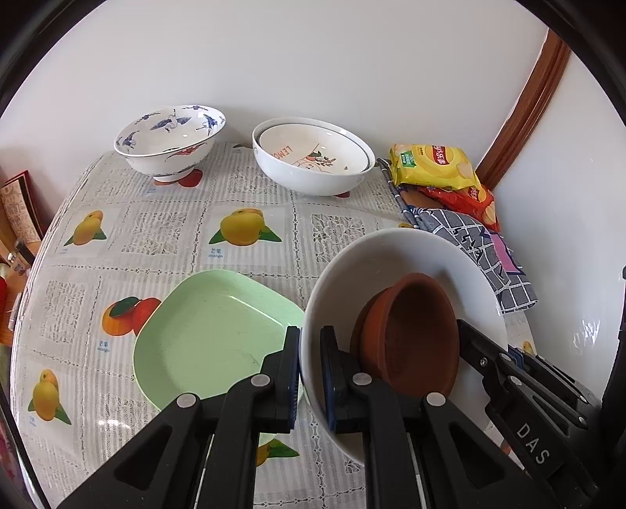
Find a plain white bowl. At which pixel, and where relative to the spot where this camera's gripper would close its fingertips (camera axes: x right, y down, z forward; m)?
(395,255), offset (0.047, -0.044, -0.005)

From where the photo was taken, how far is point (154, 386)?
0.151 metres

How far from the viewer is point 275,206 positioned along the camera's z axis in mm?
326

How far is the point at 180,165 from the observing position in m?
0.272

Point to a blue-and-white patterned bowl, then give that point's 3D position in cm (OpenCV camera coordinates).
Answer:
[168, 141], at (-25.0, -23.4, 32.9)

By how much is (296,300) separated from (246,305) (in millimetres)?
58

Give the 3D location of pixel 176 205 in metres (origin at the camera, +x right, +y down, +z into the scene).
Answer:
(-0.186, -0.094, 0.292)

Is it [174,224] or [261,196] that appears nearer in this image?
[174,224]

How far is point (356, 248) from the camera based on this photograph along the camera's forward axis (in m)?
0.109

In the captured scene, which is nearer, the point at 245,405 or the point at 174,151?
the point at 245,405

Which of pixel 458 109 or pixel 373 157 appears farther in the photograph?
pixel 458 109

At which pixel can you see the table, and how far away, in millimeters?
[164,231], 265 millimeters

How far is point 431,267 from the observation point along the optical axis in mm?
131

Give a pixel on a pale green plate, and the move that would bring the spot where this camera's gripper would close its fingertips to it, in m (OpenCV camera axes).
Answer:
[211, 337], offset (-0.090, 0.025, 0.075)

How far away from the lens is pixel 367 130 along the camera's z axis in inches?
17.26

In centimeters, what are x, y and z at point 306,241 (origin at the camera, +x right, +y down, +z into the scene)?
(-0.3, -4.0, 30.9)

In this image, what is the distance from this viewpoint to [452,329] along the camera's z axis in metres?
0.120

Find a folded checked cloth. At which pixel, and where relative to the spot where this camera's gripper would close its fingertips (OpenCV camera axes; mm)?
(477, 251), offset (298, -73, 218)

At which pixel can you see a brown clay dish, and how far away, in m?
(411, 333), 0.128 m

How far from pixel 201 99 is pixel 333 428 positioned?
49.4cm

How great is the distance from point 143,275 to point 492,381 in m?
0.323

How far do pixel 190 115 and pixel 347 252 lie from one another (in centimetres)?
41.4

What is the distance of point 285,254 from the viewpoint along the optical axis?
0.290 meters
